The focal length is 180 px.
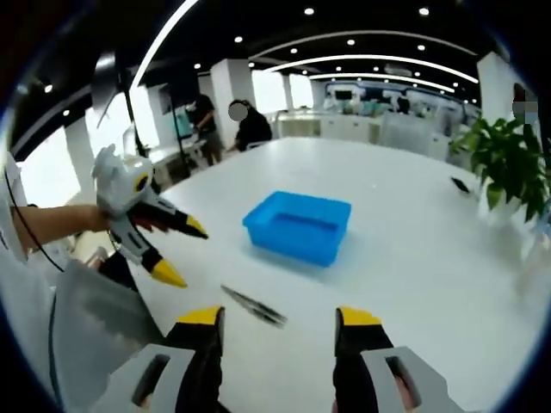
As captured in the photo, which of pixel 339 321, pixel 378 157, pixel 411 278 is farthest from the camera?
pixel 378 157

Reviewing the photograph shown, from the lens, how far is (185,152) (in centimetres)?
186.0

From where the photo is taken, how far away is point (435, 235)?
11.21 inches

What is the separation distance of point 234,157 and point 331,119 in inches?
82.82

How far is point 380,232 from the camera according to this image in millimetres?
325

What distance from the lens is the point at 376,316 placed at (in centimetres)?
19.6

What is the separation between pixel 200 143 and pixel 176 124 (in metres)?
0.59

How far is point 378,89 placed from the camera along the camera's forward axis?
11.430 ft

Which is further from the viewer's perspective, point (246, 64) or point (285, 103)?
point (285, 103)

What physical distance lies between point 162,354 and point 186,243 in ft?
1.24

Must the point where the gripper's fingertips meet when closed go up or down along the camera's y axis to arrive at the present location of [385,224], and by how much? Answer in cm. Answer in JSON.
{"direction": "up", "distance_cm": 4.9}

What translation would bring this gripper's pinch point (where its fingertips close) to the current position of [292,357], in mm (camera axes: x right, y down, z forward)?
(13, 105, 47)

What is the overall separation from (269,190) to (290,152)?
40.4cm

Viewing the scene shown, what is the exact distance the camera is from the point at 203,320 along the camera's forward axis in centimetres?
7.6

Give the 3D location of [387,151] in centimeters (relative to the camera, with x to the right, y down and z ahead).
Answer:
(55.4, -33.9, 75.8)

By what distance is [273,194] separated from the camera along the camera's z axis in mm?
393

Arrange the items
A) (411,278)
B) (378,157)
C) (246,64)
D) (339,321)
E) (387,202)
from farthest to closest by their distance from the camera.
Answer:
(246,64)
(378,157)
(387,202)
(411,278)
(339,321)

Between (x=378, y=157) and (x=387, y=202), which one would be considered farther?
(x=378, y=157)

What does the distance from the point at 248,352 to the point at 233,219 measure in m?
0.31

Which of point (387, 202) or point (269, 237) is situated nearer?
point (269, 237)

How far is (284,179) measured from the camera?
585mm

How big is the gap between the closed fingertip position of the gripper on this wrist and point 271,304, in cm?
13.2

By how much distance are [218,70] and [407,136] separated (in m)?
3.78

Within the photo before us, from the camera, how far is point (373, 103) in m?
3.75

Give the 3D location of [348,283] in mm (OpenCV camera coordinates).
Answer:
(106, 98, 250)

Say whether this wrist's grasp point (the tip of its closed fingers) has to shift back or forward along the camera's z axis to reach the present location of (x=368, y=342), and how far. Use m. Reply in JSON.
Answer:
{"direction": "back", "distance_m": 0.066}

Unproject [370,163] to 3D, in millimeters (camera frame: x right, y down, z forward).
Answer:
(369, -223, 639)
